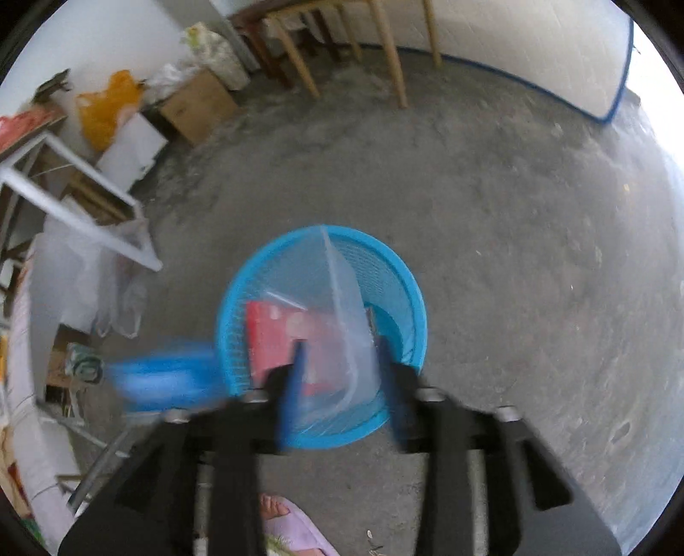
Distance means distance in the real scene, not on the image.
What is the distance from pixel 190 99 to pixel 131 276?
0.787 metres

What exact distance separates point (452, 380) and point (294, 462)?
33.1cm

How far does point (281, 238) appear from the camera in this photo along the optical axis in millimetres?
322

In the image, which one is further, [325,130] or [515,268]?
[325,130]

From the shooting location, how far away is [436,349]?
16.14 inches

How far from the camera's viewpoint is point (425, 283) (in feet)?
1.487

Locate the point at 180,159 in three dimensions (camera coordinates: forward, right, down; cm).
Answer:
(98.9, -75.8, -58.8)

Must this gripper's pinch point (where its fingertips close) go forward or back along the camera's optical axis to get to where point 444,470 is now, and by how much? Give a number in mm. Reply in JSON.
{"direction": "back", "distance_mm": 86}

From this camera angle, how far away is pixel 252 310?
33.8 centimetres

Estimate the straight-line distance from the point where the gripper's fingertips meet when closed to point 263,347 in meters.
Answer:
0.233

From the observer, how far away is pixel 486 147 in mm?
499

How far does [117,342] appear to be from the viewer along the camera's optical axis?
0.735 metres

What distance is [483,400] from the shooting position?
354 mm

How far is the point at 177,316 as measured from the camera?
25.17 inches

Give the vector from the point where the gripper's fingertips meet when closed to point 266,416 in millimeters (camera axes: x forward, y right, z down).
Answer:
(-63, -22, 2)

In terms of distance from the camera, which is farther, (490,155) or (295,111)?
(295,111)

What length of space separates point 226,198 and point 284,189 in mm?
218

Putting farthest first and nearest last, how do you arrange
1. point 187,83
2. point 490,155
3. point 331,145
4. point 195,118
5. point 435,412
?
1. point 195,118
2. point 187,83
3. point 331,145
4. point 490,155
5. point 435,412

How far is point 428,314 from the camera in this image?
433 millimetres

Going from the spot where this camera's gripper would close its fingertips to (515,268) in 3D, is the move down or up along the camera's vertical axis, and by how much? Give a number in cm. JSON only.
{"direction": "up", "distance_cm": 6.2}

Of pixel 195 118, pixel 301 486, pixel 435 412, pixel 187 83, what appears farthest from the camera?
pixel 195 118

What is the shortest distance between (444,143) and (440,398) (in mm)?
640

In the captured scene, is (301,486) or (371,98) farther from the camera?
(371,98)

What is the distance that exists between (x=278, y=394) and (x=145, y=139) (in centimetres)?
151.1

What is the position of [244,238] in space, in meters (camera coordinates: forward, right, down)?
(0.636, -0.242, -0.111)

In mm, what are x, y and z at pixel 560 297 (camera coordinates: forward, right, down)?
(353, 406, 28)
